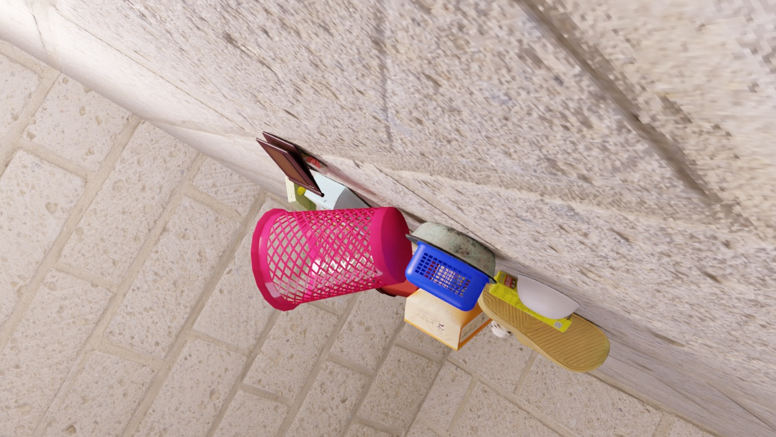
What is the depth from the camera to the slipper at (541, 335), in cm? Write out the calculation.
Opposite edges: (483, 290), (604, 361)
Real size parallel to the image plane ≈ 26.5 cm
Apparent size = sqrt((604 - 483)^2 + (361 - 290)^2) = 140 px
Focal length ≈ 560 px
Depth = focal length * real size / apparent size = 560 * 26.5 / 140 = 106.0 cm
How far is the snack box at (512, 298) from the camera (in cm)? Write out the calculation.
Opposite edges: (490, 284), (568, 327)
Real size parallel to the image plane ≈ 15.8 cm
Apparent size = sqrt((568 - 490)^2 + (327 - 284)^2) = 89 px
Depth = focal length * real size / apparent size = 560 * 15.8 / 89 = 99.4 cm
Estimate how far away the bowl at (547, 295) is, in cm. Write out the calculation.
Opposite edges: (517, 277), (578, 308)
Real size parallel to the image plane ≈ 11.3 cm
Apparent size = sqrt((578 - 517)^2 + (308 - 277)^2) = 68 px
Depth = focal length * real size / apparent size = 560 * 11.3 / 68 = 93.1 cm
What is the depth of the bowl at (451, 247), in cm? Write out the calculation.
Opposite edges: (416, 229), (495, 266)
Real size parallel to the image plane ≈ 13.6 cm
Apparent size = sqrt((495 - 416)^2 + (266 - 229)^2) = 87 px
Depth = focal length * real size / apparent size = 560 * 13.6 / 87 = 87.5 cm
